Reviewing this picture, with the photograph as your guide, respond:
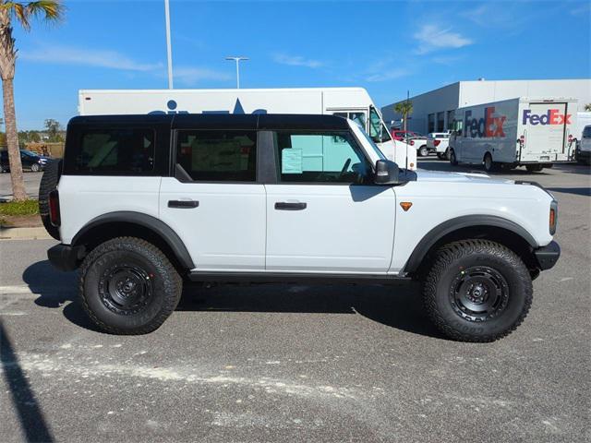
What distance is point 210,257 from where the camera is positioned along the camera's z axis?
13.8ft

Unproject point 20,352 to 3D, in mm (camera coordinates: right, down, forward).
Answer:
(-2287, 1088, 3971)

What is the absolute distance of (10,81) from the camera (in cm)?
1112

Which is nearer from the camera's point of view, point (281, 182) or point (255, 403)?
point (255, 403)

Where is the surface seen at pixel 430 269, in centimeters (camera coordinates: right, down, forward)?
(115, 41, 407)

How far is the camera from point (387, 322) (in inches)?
180

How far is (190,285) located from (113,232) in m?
1.07

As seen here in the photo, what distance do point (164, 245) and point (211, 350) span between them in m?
1.06

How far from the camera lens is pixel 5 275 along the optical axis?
6367 mm

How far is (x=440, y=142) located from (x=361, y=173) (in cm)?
3022

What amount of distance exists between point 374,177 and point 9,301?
426 cm

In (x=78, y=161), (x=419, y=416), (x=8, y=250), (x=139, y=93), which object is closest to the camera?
(x=419, y=416)

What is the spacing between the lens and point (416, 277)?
427cm

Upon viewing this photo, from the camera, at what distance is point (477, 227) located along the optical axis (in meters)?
4.03

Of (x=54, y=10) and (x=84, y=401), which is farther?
(x=54, y=10)

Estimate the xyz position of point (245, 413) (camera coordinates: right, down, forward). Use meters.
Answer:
(-0.32, 1.22, 3.02)

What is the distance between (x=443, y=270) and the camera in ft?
13.1

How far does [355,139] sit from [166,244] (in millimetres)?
1907

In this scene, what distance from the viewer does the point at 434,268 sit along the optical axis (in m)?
4.03

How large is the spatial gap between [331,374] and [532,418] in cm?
134

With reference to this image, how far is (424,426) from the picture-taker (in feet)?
9.43

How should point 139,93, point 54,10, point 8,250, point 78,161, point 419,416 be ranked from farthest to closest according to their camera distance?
point 139,93 > point 54,10 > point 8,250 > point 78,161 > point 419,416

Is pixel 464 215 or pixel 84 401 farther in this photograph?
pixel 464 215
